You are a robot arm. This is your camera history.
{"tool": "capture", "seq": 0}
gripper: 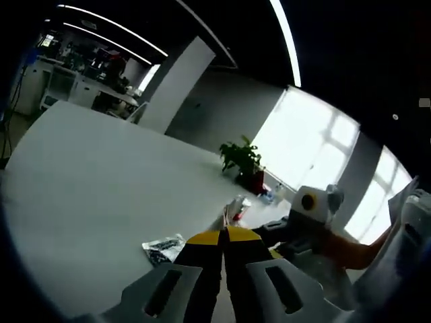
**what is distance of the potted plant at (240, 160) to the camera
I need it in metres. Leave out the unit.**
1.10

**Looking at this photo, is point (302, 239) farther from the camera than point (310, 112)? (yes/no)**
no

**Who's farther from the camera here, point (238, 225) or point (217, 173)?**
point (217, 173)

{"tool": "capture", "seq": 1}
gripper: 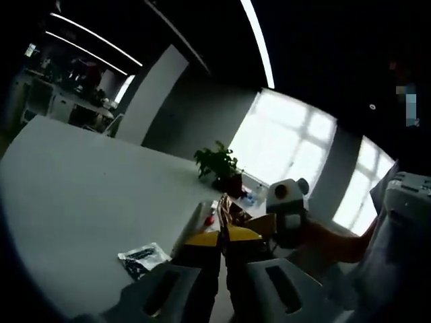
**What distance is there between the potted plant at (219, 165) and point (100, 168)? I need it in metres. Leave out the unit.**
0.83

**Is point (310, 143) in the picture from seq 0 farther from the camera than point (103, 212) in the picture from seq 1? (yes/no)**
yes

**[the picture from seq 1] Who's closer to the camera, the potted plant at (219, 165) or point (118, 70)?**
potted plant at (219, 165)

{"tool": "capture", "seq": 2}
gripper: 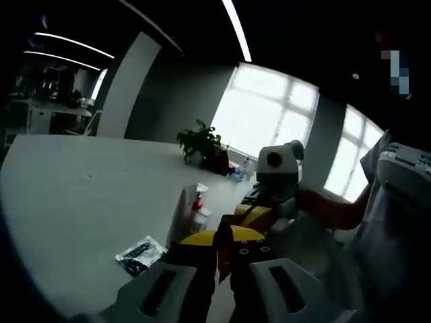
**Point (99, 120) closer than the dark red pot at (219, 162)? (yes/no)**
no

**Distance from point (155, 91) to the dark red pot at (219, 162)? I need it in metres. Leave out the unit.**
2.88

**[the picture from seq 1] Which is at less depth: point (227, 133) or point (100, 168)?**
point (100, 168)

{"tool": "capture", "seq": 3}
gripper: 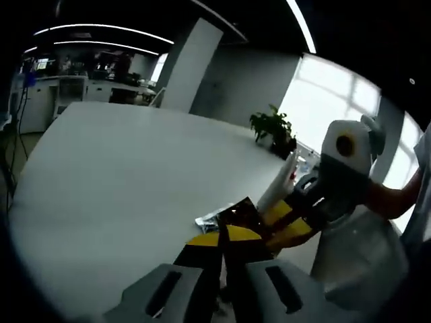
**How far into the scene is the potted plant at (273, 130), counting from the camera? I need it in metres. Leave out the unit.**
1.01

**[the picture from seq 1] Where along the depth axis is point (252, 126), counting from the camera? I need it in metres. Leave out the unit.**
2.68

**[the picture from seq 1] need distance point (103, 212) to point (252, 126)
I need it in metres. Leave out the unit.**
2.72

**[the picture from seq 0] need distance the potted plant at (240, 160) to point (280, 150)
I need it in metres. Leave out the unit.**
1.66

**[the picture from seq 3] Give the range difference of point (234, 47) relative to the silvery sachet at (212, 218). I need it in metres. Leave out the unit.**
2.49

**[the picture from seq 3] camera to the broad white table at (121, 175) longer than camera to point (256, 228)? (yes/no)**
yes

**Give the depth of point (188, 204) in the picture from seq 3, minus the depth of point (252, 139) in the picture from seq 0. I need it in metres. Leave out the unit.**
-2.42

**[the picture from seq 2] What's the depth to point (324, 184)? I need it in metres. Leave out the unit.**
2.04

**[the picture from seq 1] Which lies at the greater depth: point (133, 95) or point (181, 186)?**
point (133, 95)

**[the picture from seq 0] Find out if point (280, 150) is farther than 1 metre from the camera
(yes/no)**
yes

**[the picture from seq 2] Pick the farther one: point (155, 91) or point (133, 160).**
point (155, 91)

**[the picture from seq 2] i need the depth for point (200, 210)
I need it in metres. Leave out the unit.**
0.30

